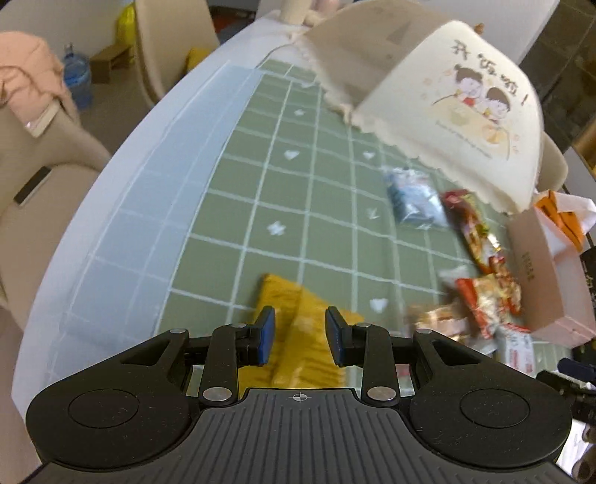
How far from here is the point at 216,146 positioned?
27.0 centimetres

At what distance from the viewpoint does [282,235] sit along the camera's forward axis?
0.773ft

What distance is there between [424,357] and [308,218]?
0.624ft

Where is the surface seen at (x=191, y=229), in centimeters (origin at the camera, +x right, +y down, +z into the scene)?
(-8.8, -1.4, 21.5)

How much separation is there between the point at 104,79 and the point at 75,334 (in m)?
2.087

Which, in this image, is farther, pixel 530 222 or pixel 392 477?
pixel 530 222

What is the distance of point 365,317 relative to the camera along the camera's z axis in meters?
0.218

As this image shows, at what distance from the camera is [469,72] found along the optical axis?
32.2cm

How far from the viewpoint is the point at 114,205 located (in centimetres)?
20.3

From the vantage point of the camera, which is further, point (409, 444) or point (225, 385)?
point (225, 385)

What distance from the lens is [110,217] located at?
7.74 inches

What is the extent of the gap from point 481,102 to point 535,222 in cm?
21.2

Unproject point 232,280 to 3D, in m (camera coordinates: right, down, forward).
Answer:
(-0.050, 0.025, 0.203)

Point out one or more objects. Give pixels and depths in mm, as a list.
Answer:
- pink box [536, 276]: 290 mm
- cream food cover [440, 89]: 342 mm
- yellow packet [298, 331]: 193 mm

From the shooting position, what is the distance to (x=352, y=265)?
0.792 ft

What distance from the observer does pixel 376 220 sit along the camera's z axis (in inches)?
11.02

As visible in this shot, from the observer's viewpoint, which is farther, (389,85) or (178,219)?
(389,85)

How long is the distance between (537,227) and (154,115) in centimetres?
55.3
